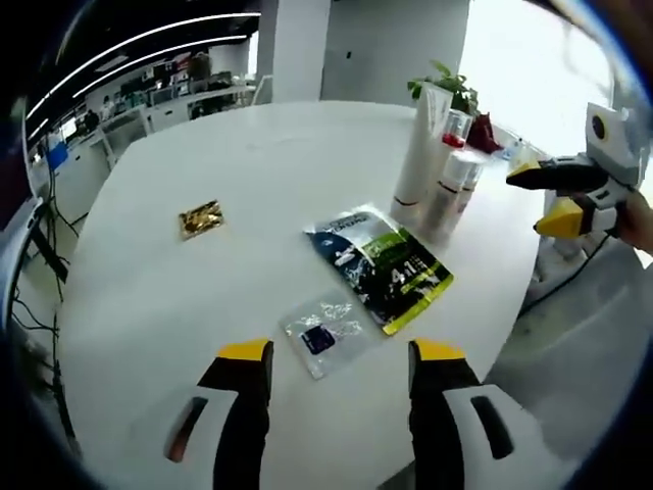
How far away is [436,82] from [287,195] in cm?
93.5

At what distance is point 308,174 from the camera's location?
0.36m

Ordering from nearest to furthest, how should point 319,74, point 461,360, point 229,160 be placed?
point 461,360
point 229,160
point 319,74

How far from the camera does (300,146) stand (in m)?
0.46

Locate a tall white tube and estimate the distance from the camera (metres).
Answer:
(419, 143), 0.208 metres

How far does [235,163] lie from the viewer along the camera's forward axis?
1.248 ft

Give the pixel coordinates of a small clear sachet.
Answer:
[324,334]

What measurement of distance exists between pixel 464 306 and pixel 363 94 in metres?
3.29

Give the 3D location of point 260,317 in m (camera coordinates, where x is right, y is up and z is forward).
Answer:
(-0.063, -0.066, 0.179)

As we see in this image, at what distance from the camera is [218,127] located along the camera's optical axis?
58.5 centimetres

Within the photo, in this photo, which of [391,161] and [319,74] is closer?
[391,161]

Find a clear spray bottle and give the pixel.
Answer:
(455, 188)

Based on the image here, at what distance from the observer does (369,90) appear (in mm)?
2467

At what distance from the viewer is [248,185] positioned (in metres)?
0.33

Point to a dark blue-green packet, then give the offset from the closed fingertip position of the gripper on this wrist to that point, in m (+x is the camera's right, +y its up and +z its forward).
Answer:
(381, 265), offset (0.057, 0.027, 0.105)

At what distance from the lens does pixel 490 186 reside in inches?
18.41

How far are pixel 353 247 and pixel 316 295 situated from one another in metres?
0.07

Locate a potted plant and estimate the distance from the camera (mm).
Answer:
[449,84], 652 mm

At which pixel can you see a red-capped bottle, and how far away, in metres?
[455,127], 0.211 metres

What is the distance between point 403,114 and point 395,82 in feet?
5.98

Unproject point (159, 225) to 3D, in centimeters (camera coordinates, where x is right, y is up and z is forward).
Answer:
(-25.3, 2.8, 24.4)

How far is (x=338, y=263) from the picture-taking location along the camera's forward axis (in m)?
0.23
